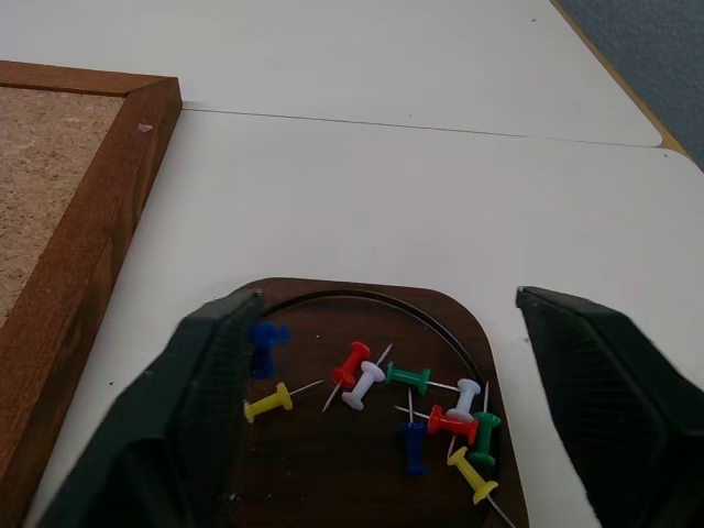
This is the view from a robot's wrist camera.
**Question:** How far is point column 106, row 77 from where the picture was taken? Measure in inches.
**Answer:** About 8 in

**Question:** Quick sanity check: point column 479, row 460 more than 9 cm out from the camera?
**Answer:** Yes

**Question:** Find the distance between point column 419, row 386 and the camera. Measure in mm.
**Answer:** About 139 mm

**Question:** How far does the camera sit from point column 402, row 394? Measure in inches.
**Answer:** About 5 in

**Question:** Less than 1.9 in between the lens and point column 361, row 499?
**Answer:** No

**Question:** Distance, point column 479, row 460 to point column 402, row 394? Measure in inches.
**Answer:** About 1 in

